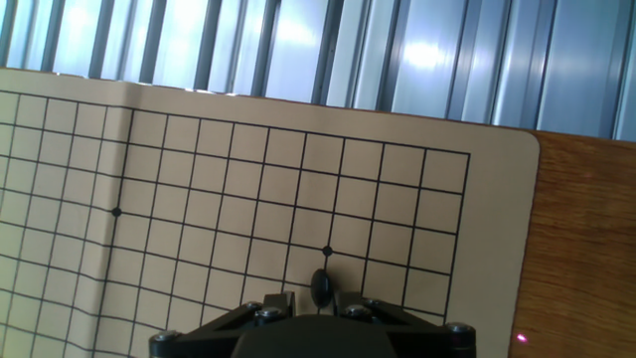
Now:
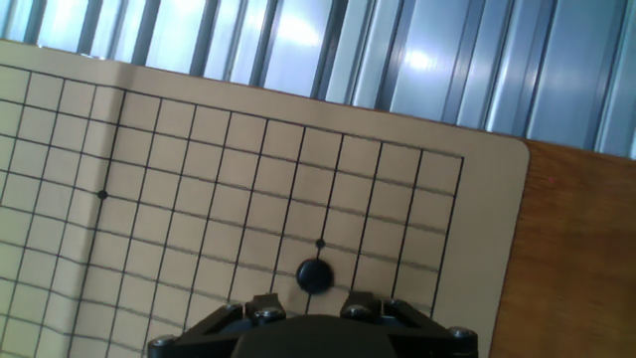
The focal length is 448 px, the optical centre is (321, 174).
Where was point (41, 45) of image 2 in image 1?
[56, 71]
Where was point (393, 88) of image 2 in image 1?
[393, 87]
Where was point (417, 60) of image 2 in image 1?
[417, 56]
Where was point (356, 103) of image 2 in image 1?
[357, 106]
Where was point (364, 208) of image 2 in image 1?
[369, 212]
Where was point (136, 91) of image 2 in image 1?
[144, 110]
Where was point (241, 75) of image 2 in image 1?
[244, 83]
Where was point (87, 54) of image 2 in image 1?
[98, 76]
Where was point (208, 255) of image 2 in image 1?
[218, 266]
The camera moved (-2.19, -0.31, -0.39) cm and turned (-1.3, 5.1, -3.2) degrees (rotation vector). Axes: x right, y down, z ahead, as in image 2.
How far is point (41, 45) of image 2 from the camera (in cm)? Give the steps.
In image 1: (56, 71)
Lens distortion: small
Without the rotation = (56, 71) rotated by (1.3, -5.1, 3.2) degrees = (4, 37)
Disparity in x = 4 - 41 = -37 px
Pixels from centre = 4 - 321 = -317 px
Depth = (focal length × move right - pixels from centre × move ahead) / disparity = (448 × (-2.19) - (-317) × (-0.39)) / (-37) = (-981.12 - 123.63) / (-37) = -1104.75 / (-37) = 29.9 cm
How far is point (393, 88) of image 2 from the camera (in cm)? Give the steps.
In image 1: (393, 87)
Lens distortion: small
Without the rotation = (393, 87) rotated by (1.3, -5.1, 3.2) degrees = (358, 80)
Disparity in x = 358 - 393 = -35 px
Pixels from centre = 358 - 321 = 37 px
Depth = (focal length × move right - pixels from centre × move ahead) / disparity = (448 × (-2.19) - 37 × (-0.39)) / (-35) = (-981.12 - (-14.43)) / (-35) = -966.69 / (-35) = 27.6 cm
